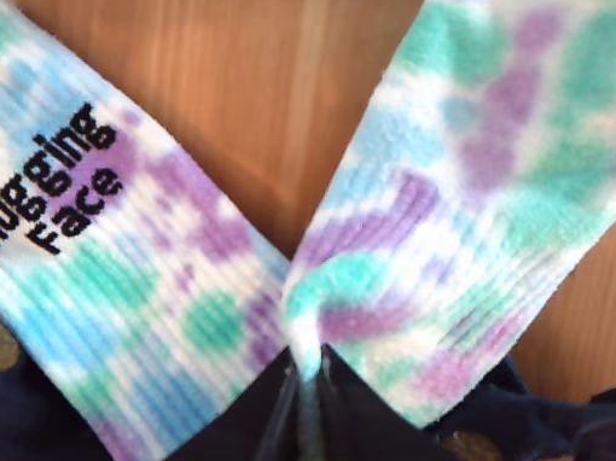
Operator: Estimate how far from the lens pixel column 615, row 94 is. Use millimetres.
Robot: Measured from the camera, pixel column 615, row 94 is 154 mm away.
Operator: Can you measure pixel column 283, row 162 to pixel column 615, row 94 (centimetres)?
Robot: The distance separating pixel column 283, row 162 and pixel column 615, row 94 is roughly 9.4 cm.
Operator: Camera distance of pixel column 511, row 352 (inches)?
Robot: Pixel column 511, row 352 has a depth from the camera of 6.9 in.
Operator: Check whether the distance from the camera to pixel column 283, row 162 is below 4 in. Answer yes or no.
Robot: no
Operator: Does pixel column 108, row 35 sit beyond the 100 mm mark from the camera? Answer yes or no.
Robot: yes
